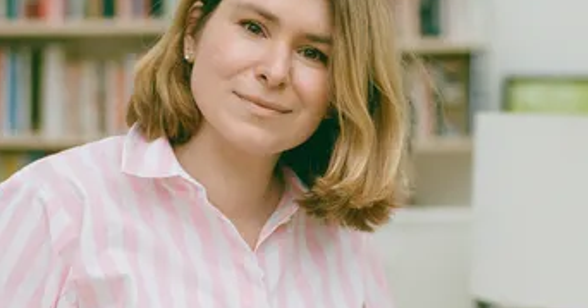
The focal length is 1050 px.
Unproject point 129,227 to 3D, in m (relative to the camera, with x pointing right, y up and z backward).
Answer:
(-0.17, -0.08, -1.08)

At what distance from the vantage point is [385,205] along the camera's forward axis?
4.02ft

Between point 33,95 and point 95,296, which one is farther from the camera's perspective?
point 33,95

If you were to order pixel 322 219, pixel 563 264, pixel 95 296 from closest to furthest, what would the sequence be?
1. pixel 95 296
2. pixel 322 219
3. pixel 563 264

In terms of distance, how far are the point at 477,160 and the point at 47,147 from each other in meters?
1.71

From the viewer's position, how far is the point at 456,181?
323 centimetres

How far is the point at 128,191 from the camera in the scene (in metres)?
1.10

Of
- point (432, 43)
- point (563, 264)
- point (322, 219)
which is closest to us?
point (322, 219)

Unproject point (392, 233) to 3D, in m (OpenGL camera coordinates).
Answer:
(0.19, -0.15, -1.97)

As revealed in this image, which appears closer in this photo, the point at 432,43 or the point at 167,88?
the point at 167,88

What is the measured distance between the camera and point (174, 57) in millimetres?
1195

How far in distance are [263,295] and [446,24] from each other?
2.03 meters

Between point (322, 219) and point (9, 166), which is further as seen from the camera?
point (9, 166)

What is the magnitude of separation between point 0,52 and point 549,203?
2.04 meters

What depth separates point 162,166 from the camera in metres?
1.11

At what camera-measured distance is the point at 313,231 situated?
1243 mm

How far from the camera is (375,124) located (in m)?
1.20

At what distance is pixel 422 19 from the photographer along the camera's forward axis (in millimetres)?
3041

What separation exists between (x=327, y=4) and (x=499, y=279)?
0.83 metres

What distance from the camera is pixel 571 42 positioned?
3.12m

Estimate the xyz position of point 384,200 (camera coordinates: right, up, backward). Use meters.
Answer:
(0.10, -0.05, -1.21)

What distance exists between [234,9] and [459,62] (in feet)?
6.71

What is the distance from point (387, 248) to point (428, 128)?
1.12 m
